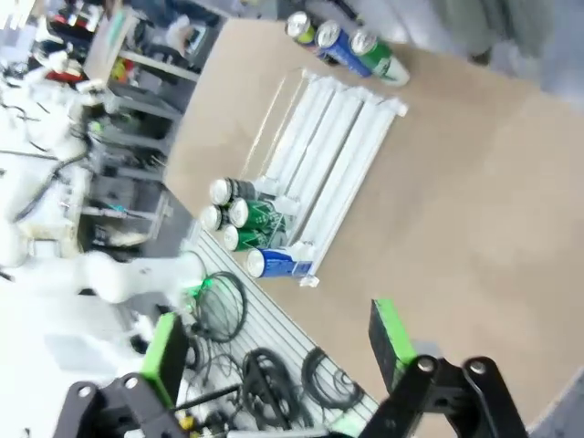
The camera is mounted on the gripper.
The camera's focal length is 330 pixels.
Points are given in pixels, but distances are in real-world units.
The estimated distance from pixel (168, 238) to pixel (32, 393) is 5.6 feet.
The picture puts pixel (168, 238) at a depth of 9.0 feet.
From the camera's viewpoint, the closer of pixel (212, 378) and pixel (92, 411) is pixel (92, 411).
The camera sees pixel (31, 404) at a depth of 4.5 feet.
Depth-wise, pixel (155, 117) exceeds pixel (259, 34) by 5.9 feet.
